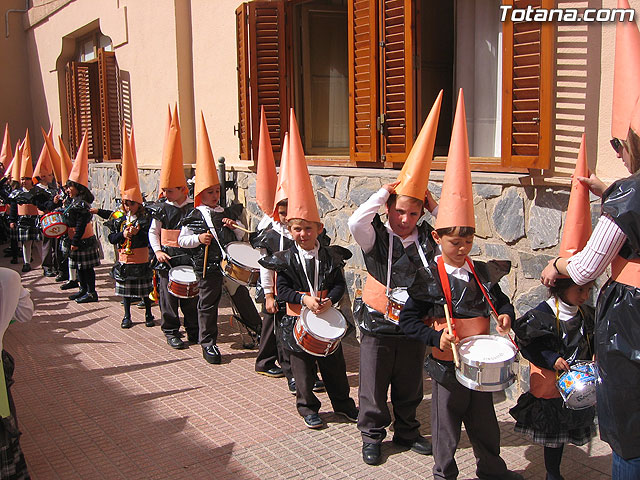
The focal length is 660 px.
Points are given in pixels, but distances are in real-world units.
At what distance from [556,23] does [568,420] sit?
8.40 ft

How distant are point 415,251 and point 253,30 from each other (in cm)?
431

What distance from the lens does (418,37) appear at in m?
5.68

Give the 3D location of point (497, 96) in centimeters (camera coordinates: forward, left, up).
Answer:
(555, -149, 121)

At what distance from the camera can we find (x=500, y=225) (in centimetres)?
477

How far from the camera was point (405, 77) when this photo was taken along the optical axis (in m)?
5.57

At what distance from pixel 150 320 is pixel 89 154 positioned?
6610 millimetres

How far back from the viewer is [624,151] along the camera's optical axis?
2.72 meters

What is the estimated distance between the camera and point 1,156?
14383mm

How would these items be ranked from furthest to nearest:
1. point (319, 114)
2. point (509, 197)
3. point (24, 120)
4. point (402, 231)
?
point (24, 120) → point (319, 114) → point (509, 197) → point (402, 231)

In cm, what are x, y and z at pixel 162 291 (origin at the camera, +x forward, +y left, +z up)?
(672, 160, -52)

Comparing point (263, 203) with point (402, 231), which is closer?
point (402, 231)

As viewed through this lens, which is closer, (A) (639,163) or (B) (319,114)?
(A) (639,163)

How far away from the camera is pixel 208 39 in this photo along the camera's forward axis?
848cm

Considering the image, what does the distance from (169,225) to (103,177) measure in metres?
6.36

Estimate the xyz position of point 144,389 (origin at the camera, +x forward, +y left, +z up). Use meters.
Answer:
(5.30, 1.41, -1.20)

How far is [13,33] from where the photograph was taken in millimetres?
15875

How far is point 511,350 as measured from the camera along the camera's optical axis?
3.14m

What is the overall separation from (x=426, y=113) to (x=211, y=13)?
360 centimetres

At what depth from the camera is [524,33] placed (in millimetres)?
4461

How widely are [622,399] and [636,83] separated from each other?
1.31 meters

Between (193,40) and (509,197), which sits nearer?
(509,197)

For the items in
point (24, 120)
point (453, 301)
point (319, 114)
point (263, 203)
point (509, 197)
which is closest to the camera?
point (453, 301)
